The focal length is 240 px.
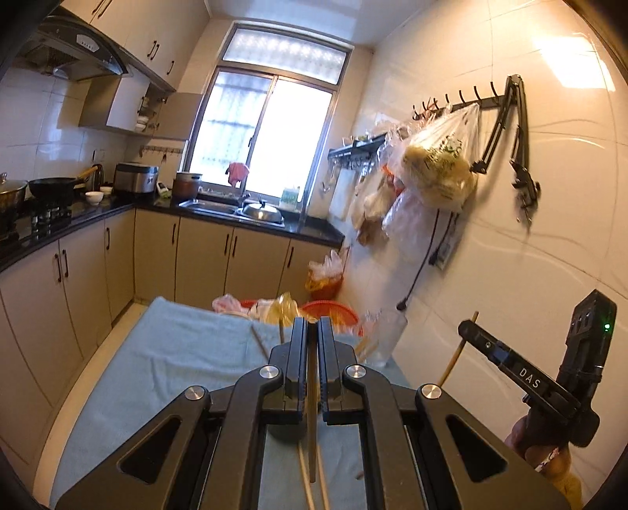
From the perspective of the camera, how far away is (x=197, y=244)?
4.643 ft

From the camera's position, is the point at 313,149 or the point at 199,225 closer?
the point at 199,225

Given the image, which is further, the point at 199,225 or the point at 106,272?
the point at 199,225

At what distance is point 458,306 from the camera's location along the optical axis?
0.580 metres

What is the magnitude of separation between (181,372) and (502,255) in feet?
2.520

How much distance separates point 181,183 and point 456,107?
1774 millimetres

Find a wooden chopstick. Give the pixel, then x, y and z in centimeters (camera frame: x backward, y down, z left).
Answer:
(312, 432), at (-10.1, 8.8, 0.0)

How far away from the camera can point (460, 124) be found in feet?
1.721

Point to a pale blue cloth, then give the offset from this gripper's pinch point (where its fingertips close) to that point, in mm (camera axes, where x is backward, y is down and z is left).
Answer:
[177,353], offset (-301, 163, 289)

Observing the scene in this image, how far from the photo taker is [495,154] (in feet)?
1.596

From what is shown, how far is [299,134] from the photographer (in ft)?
6.167

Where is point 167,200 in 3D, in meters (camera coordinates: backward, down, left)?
(-1.484, -0.441, 1.047)

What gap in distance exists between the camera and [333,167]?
180.8cm

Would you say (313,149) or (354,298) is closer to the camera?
(354,298)

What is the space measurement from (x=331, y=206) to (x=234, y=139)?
3.416 ft

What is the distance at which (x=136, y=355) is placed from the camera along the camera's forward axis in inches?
14.60

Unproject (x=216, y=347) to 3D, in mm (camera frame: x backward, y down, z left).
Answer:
(-497, 197, 220)

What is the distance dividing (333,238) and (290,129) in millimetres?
1056

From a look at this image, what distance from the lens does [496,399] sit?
0.366 metres
